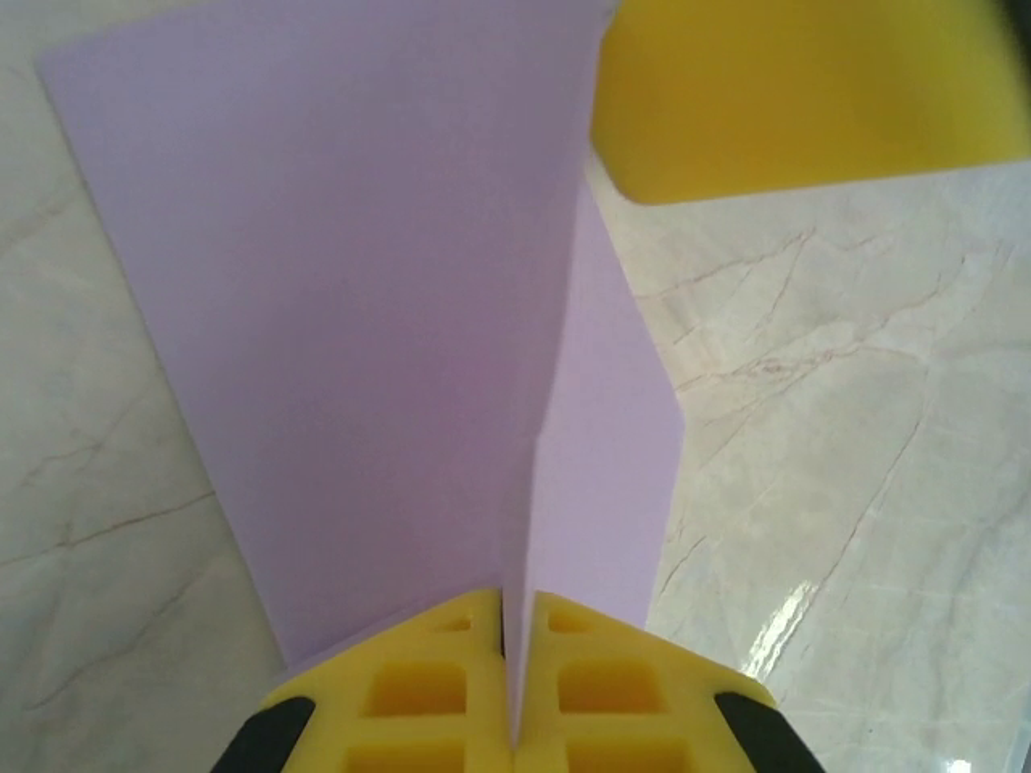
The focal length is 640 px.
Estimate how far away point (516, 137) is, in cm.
13.9
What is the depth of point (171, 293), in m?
0.101
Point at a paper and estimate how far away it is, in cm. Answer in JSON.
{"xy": [334, 184], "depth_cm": 11.7}
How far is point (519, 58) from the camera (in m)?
0.143
